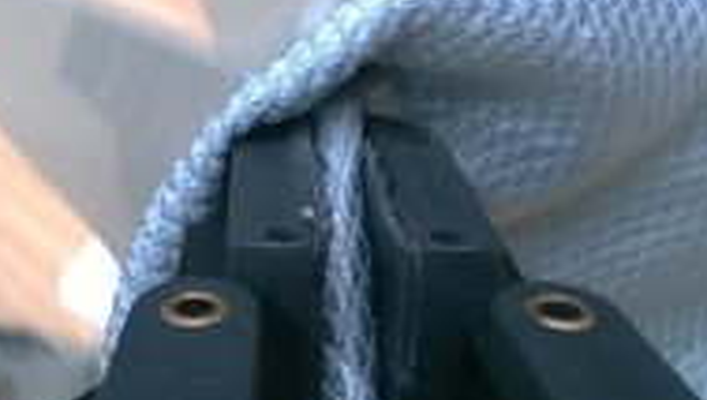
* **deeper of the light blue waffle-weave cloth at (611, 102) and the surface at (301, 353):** the light blue waffle-weave cloth at (611, 102)
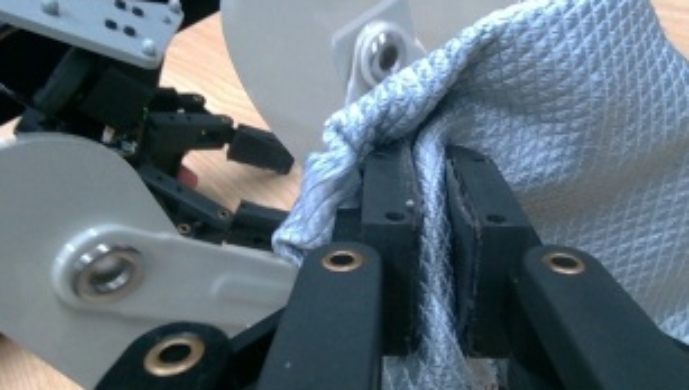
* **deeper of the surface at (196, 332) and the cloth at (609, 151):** the cloth at (609, 151)
